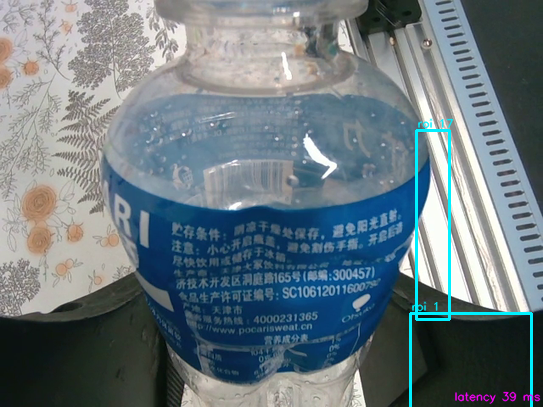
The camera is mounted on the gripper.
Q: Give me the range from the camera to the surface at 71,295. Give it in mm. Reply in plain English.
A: Roughly 334 mm from the viewpoint.
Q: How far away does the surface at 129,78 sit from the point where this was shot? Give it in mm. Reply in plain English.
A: Its depth is about 388 mm.
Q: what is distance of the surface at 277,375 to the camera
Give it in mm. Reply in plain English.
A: About 75 mm from the camera.
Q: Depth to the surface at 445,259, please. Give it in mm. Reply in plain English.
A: 315 mm or so.
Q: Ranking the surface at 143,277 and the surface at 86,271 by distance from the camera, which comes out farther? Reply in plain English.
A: Looks like the surface at 86,271.
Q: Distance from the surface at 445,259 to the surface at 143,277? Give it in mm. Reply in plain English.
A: 318 mm
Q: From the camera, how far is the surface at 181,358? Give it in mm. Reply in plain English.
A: Estimated at 78 mm.
